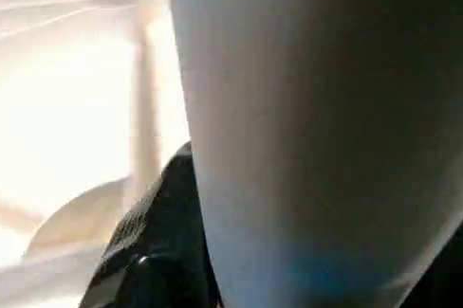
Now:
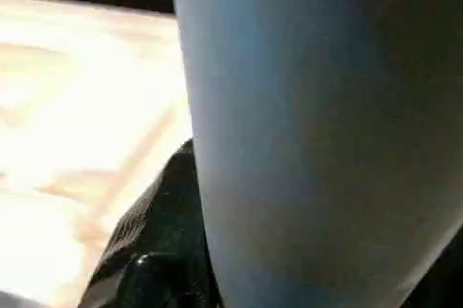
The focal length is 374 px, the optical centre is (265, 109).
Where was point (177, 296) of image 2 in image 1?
on the gripper
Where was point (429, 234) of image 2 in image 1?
on the gripper
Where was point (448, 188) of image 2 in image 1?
on the gripper
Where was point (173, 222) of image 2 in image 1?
on the gripper
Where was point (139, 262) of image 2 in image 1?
on the gripper
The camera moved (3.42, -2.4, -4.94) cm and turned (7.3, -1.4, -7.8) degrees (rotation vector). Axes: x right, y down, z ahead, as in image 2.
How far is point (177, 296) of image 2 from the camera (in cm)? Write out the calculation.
Same point in image 1: it moves with the camera, so can't triangulate
Depth ≈ 6.4 cm
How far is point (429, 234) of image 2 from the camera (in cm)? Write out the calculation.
Same point in image 1: it moves with the camera, so can't triangulate
Depth ≈ 5.7 cm
